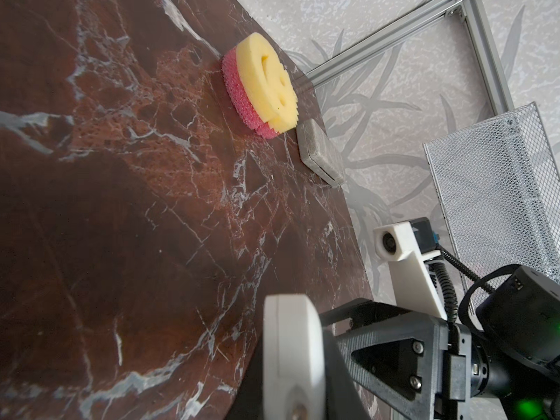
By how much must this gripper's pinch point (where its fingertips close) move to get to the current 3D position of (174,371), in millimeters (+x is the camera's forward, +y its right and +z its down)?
(44, -66, 34)

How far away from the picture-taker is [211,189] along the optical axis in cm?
19.8

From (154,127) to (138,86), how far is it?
0.086ft

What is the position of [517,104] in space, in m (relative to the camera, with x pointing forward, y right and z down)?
(0.456, 0.507, -0.211)

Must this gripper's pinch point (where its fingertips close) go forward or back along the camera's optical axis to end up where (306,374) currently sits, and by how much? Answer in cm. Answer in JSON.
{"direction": "back", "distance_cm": 3.3}

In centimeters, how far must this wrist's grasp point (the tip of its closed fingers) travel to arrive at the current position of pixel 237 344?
10.3

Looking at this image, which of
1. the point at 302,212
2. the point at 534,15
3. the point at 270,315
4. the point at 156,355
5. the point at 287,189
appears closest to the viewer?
the point at 270,315

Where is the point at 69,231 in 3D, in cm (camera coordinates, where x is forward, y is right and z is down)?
(11.6, -9.5, 0.9)

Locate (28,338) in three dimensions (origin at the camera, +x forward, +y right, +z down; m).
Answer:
(0.098, -0.094, 0.045)

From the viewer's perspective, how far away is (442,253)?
0.709 ft

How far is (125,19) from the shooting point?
171mm

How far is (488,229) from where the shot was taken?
486 millimetres

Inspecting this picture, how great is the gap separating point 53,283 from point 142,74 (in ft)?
0.43

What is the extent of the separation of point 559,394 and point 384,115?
21.60 inches

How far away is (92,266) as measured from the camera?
0.395 feet

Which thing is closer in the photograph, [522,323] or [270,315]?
[270,315]

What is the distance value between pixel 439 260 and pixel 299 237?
161 mm

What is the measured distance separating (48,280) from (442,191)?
0.62 metres

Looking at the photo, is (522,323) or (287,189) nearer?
(522,323)

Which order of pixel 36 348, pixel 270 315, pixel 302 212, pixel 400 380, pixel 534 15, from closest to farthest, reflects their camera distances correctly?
pixel 270 315
pixel 36 348
pixel 400 380
pixel 302 212
pixel 534 15

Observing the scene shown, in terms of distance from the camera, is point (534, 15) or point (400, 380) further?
point (534, 15)

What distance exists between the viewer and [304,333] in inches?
2.53

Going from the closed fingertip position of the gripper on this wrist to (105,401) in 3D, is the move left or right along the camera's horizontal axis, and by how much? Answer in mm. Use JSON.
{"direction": "left", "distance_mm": 84}

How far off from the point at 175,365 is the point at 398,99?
0.65 metres

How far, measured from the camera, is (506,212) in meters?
0.46

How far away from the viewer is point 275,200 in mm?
283

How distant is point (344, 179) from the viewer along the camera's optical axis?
1.579 feet
